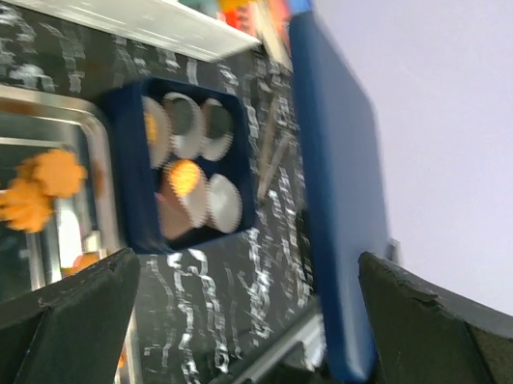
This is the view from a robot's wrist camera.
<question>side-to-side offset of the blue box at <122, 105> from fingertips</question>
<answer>left 13.4 centimetres</answer>
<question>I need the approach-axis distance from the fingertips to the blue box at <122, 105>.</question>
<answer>23.8 centimetres</answer>
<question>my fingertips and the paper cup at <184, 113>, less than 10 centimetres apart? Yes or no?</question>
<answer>no</answer>
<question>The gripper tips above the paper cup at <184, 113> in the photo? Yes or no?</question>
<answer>no</answer>
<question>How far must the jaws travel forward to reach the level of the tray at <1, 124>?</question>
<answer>16.8 centimetres</answer>
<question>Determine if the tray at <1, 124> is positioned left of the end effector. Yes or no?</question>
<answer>yes</answer>
